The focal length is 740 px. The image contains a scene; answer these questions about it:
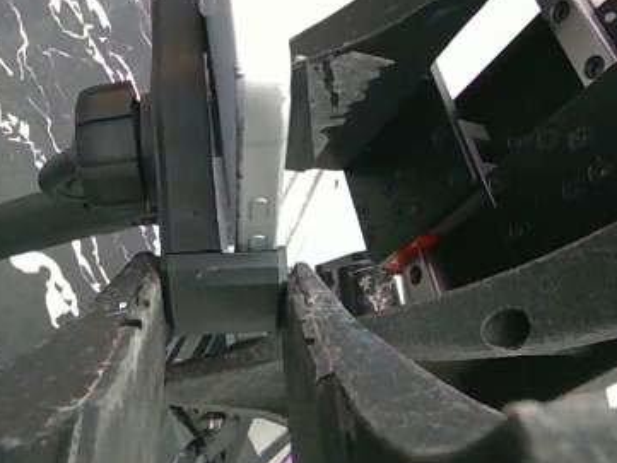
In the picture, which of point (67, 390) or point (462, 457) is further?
point (67, 390)

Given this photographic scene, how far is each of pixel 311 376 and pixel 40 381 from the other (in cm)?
3.2

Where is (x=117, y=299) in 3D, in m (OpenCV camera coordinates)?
(-0.030, 0.011, 0.115)

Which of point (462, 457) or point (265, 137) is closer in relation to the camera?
point (462, 457)

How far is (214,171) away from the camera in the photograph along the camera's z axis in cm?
14.0

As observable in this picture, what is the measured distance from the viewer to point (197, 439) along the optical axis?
45.3cm

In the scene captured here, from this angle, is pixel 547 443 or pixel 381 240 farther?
pixel 381 240

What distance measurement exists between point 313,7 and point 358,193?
47.0 centimetres

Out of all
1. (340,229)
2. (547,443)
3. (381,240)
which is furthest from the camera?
(340,229)

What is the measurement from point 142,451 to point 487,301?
87mm

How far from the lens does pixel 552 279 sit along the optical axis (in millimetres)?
154

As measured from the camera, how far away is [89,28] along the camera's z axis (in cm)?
44.4

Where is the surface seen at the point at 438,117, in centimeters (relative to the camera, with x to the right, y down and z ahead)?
(3.7, -3.3, 21.8)

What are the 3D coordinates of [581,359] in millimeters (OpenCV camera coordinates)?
(57, 27, 163)

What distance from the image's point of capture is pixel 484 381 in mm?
183

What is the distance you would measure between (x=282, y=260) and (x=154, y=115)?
39 mm

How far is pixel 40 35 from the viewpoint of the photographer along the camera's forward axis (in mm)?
400

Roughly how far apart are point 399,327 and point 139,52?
384mm

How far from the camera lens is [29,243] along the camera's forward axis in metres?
0.213

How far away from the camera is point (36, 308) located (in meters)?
0.354

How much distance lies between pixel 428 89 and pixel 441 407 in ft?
0.518

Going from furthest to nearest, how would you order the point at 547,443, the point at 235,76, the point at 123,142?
the point at 123,142
the point at 235,76
the point at 547,443

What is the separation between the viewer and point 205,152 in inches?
5.55
